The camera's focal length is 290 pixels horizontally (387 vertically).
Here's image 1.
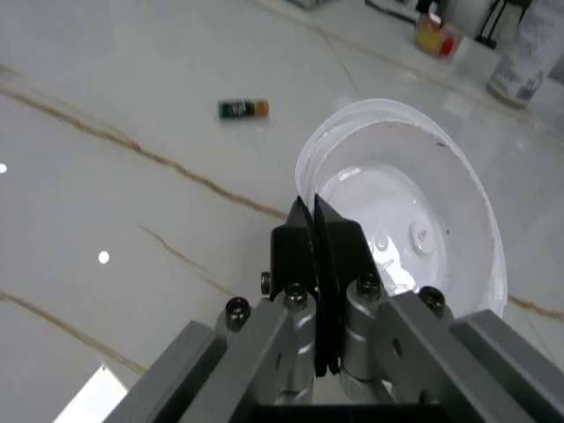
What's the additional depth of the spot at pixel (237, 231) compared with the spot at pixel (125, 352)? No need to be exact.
Something like 5 cm.
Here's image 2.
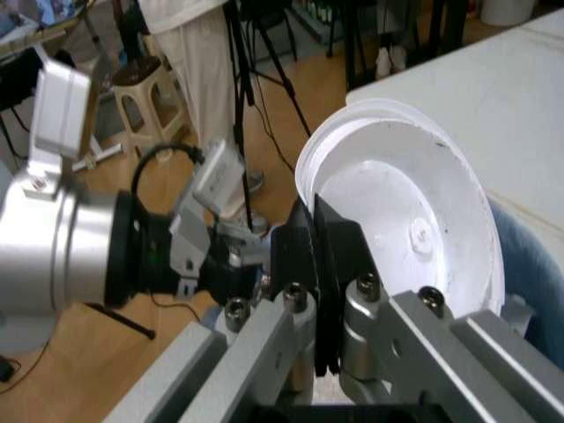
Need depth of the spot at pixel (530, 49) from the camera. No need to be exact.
56 cm or so.
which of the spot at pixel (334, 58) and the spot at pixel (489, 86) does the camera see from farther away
The spot at pixel (334, 58), I'd say.
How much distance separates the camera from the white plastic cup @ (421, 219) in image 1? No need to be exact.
Approximately 16 cm.
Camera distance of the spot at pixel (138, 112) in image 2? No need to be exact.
It's 230 cm away.
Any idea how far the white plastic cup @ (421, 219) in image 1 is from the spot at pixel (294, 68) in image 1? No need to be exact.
About 20 cm apart.
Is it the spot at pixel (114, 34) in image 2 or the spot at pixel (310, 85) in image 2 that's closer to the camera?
The spot at pixel (310, 85) in image 2 is closer.
